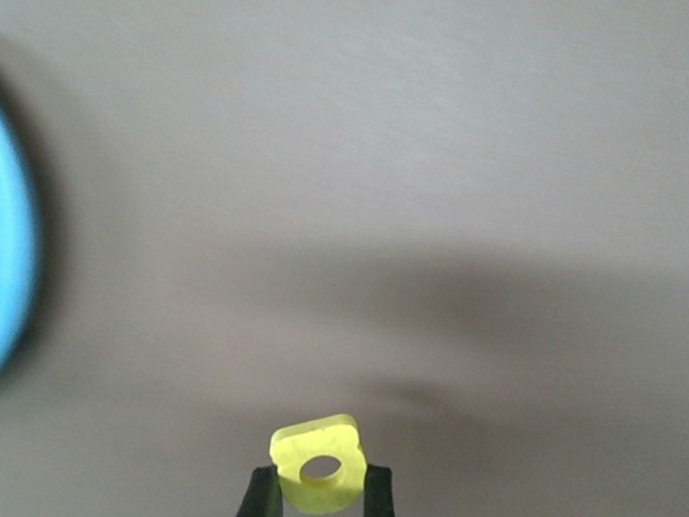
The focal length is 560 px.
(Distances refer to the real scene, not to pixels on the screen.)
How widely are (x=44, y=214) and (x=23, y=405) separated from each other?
99mm

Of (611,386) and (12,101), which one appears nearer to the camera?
(611,386)

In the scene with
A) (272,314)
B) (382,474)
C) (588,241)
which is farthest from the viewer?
(272,314)

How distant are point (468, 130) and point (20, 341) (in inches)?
9.24

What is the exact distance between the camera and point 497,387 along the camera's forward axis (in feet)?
0.792

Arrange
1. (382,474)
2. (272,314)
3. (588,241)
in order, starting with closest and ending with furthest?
(382,474) < (588,241) < (272,314)

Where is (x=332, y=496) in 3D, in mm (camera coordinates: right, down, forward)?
(-3, 66, 153)

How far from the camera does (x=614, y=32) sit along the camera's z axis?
0.216m

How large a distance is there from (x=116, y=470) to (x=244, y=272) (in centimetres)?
12.5

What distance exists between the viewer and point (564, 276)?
23.1cm

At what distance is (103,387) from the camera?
0.272 meters

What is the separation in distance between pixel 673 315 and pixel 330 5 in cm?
19.0

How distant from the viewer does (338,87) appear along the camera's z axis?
236 mm

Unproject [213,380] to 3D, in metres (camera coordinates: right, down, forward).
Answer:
(-0.062, 0.058, 0.263)

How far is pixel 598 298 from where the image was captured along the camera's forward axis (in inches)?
9.05

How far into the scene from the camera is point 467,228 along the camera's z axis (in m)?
0.235

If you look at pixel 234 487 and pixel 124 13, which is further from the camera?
pixel 234 487

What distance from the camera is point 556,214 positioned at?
0.749 feet

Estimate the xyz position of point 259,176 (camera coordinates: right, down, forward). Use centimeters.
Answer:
(-3.7, -3.5, 24.6)

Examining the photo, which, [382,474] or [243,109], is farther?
[243,109]

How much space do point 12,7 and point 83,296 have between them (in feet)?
0.430

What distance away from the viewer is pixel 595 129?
0.222 meters

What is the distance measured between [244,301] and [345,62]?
11.2 centimetres
